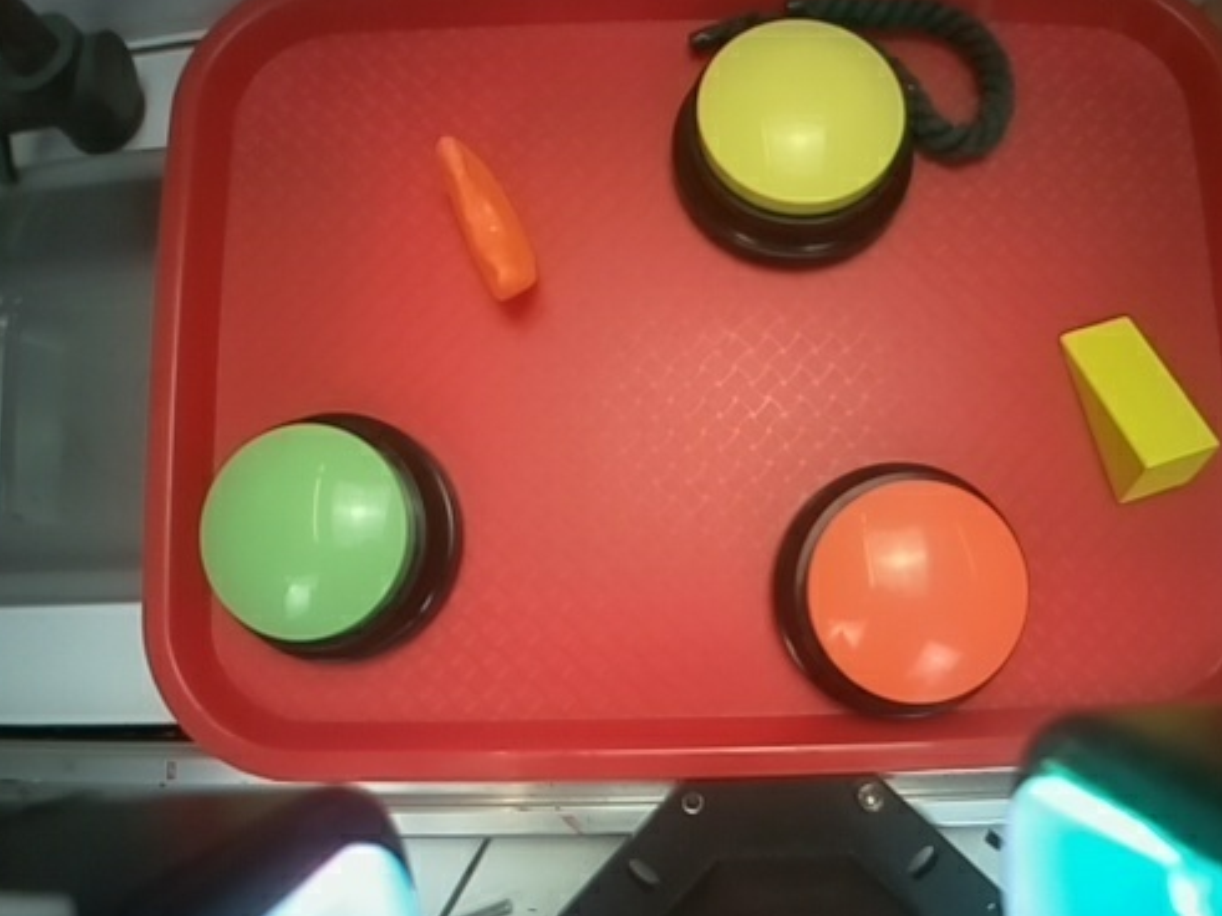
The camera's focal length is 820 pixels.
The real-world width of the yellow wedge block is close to 1.4 inches.
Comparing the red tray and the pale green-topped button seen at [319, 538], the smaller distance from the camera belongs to the pale green-topped button.
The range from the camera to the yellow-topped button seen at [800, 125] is 11.3 inches.
